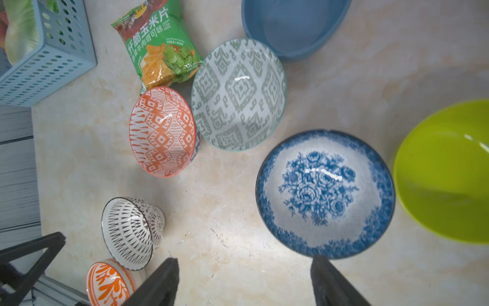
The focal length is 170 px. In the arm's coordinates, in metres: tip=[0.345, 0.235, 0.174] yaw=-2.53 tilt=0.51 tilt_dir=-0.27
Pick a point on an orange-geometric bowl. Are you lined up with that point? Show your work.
Orange-geometric bowl: at (162, 124)
Where the gripper would land: (275, 200)
Offset right in the image ~ -0.194 m
Offset up in the image ~ 0.089 m
Image right, in the arm's axes = (cos(yaw), sin(yaw)) = (cos(-2.53), sin(-2.53)) = (-0.819, -0.574)
Image up, in the arm's axes = (-sin(yaw), cos(yaw)) = (0.574, -0.819)
Move = offset right * image right + offset up * image up = -0.194 * (-0.819, -0.574) + 0.089 * (0.574, -0.819) = (0.210, 0.038) m
Target = tip + move = (0.345, 0.235) + (0.210, 0.038) = (0.555, 0.273) m
Distance to move = sqrt(0.210**2 + 0.038**2) = 0.213 m
Lined up (within 0.02 m)? 0.213 >= 0.02, so no
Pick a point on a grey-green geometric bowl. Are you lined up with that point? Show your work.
Grey-green geometric bowl: at (240, 83)
Where the gripper would land: (275, 200)
Offset right in the image ~ -0.057 m
Offset up in the image ~ 0.139 m
Image right, in the arm's axes = (cos(yaw), sin(yaw)) = (cos(-2.53), sin(-2.53)) = (-0.819, -0.574)
Image up, in the arm's axes = (-sin(yaw), cos(yaw)) = (0.574, -0.819)
Move = offset right * image right + offset up * image up = -0.057 * (-0.819, -0.574) + 0.139 * (0.574, -0.819) = (0.126, -0.081) m
Target = tip + move = (0.345, 0.235) + (0.126, -0.081) = (0.471, 0.154) m
Distance to move = sqrt(0.126**2 + (-0.081)**2) = 0.150 m
Lined up (within 0.02 m)? 0.150 >= 0.02, so no
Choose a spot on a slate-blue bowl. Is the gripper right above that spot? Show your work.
Slate-blue bowl: at (293, 26)
Where the gripper would land: (275, 200)
Offset right in the image ~ 0.012 m
Offset up in the image ~ 0.199 m
Image right, in the arm's axes = (cos(yaw), sin(yaw)) = (cos(-2.53), sin(-2.53)) = (-0.819, -0.574)
Image up, in the arm's axes = (-sin(yaw), cos(yaw)) = (0.574, -0.819)
Move = offset right * image right + offset up * image up = 0.012 * (-0.819, -0.574) + 0.199 * (0.574, -0.819) = (0.104, -0.170) m
Target = tip + move = (0.345, 0.235) + (0.104, -0.170) = (0.449, 0.065) m
Distance to move = sqrt(0.104**2 + (-0.170)**2) = 0.199 m
Lined up (within 0.02 m)? 0.199 >= 0.02, so no
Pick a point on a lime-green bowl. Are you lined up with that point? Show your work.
Lime-green bowl: at (442, 157)
Where the gripper would land: (275, 200)
Offset right in the image ~ 0.165 m
Offset up in the image ~ 0.049 m
Image right, in the arm's axes = (cos(yaw), sin(yaw)) = (cos(-2.53), sin(-2.53)) = (-0.819, -0.574)
Image up, in the arm's axes = (-sin(yaw), cos(yaw)) = (0.574, -0.819)
Move = offset right * image right + offset up * image up = 0.165 * (-0.819, -0.574) + 0.049 * (0.574, -0.819) = (-0.107, -0.135) m
Target = tip + move = (0.345, 0.235) + (-0.107, -0.135) = (0.238, 0.100) m
Distance to move = sqrt((-0.107)**2 + (-0.135)**2) = 0.172 m
Lined up (within 0.02 m)? 0.172 >= 0.02, so no
